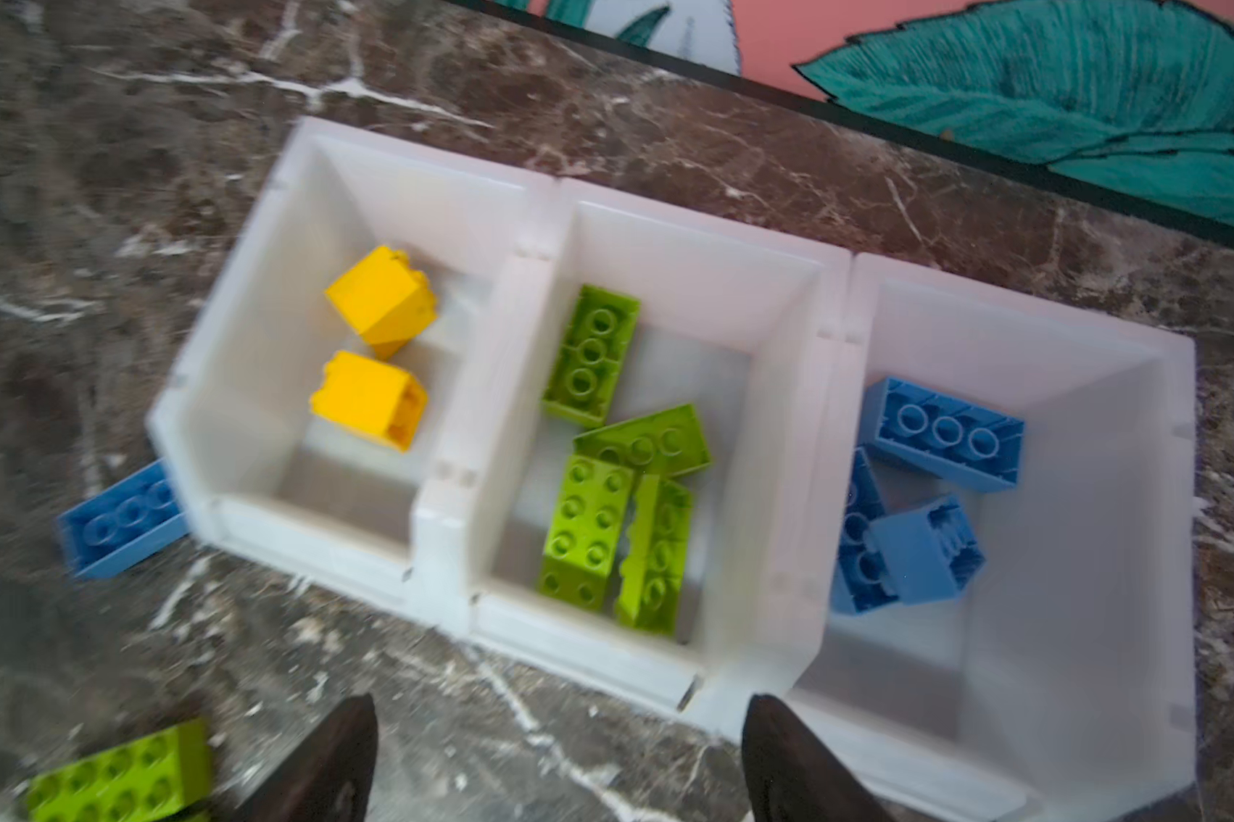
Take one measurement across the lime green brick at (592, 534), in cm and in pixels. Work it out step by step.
True size ≈ 3.1 cm
Edges: (551, 524), (617, 541)
Size in the image = √((617 − 551)² + (541 − 524)²) = 68 px
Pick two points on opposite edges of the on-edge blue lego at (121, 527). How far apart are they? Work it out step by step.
True size ≈ 3.7 cm
Edges: (102, 493), (140, 560)
Size in the image = √((140 − 102)² + (560 − 493)²) = 77 px
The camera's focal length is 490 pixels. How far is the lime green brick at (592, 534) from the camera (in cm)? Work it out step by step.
Distance from the camera = focal length × true size ÷ size in the image = 490 × 3.1 ÷ 68 = 22.3 cm
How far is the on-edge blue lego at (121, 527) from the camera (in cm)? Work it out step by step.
Distance from the camera = focal length × true size ÷ size in the image = 490 × 3.7 ÷ 77 = 23.5 cm
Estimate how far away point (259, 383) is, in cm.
22.1
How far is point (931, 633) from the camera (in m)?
0.223
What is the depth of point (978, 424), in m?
0.232
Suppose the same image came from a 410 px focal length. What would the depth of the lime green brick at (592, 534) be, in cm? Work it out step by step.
Distance from the camera = focal length × true size ÷ size in the image = 410 × 3.1 ÷ 68 = 18.7 cm
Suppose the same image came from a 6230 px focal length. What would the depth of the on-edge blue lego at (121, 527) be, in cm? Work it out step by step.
Distance from the camera = focal length × true size ÷ size in the image = 6230 × 3.7 ÷ 77 = 299.4 cm
